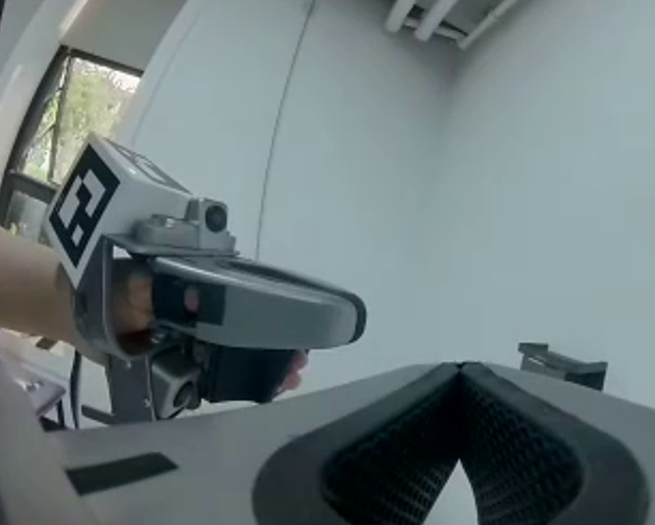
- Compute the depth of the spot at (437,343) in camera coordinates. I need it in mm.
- 1216 mm.
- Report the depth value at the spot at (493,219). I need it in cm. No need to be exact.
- 99 cm.
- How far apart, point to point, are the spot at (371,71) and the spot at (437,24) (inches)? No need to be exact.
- 18 in.
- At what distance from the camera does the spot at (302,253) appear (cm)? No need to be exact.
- 159 cm.
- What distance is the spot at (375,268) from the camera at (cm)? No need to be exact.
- 163 cm.
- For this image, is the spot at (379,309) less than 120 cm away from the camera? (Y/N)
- N.
